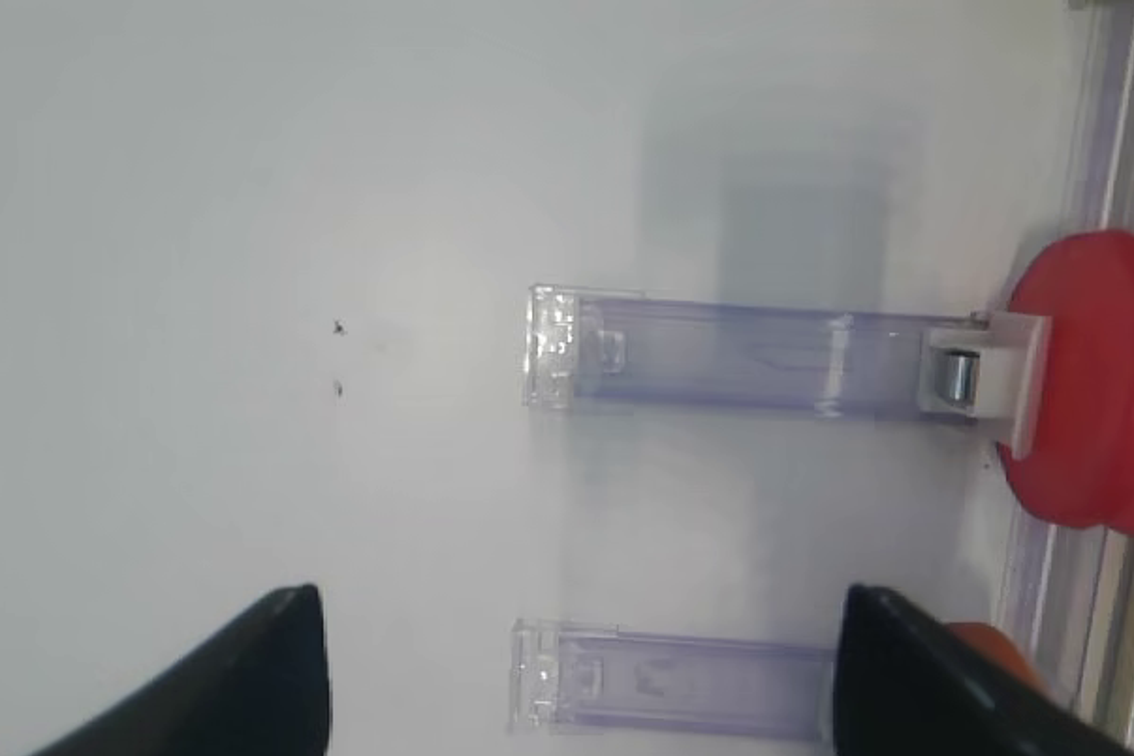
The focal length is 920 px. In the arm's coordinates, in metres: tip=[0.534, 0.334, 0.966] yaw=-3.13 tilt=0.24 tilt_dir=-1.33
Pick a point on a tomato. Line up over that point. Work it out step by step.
Tomato: at (1101, 416)
Where the gripper would land: (604, 412)
Error right in the image ≈ 0.123 m
Error up in the image ≈ 0.010 m
Image right, in the arm's axes = (cos(yaw), sin(yaw)) = (cos(-3.13), sin(-3.13)) = (-1.000, -0.012)
Image up, in the arm's axes = (-sin(yaw), cos(yaw)) = (0.012, -1.000)
Move = error right × image right + error up × image up = 0.123 × (-1.000, -0.012) + 0.010 × (0.012, -1.000) = (-0.123, -0.011) m
Goal = tip + move = (0.534, 0.334) + (-0.123, -0.011) = (0.411, 0.323) m
Distance to move = √((-0.123)² + (-0.011)²) = 0.123 m
Lined up to begin with (within 0.02 m)? 0.123 ≥ 0.02, so no
